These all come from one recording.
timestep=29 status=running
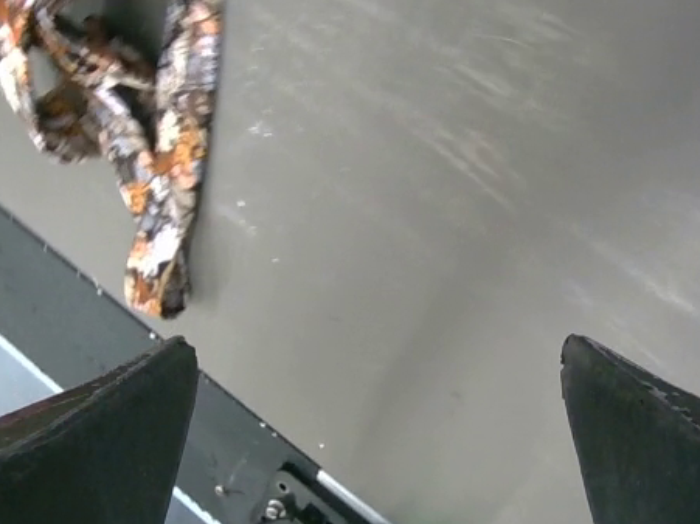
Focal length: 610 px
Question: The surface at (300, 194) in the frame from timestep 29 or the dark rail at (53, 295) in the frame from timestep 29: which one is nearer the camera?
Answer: the surface at (300, 194) in the frame from timestep 29

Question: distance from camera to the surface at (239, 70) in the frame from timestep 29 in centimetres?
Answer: 33.0 cm

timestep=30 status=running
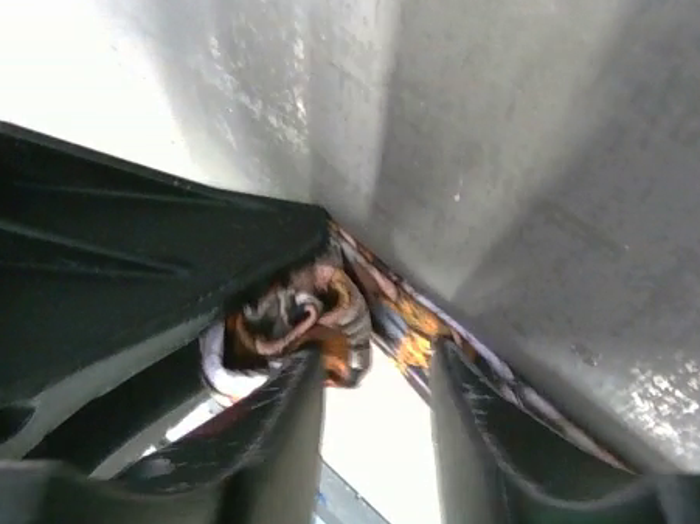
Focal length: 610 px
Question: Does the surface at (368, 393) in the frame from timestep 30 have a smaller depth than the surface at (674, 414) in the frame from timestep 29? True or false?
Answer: false

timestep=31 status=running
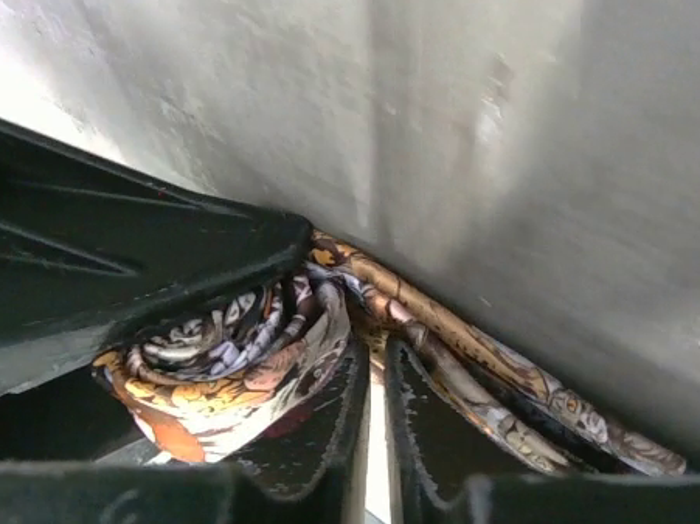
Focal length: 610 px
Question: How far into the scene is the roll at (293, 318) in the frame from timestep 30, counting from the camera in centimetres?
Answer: 15.2 cm

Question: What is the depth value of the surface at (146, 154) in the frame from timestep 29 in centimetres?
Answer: 37.0 cm

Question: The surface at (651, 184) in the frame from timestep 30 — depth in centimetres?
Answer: 8.2 cm

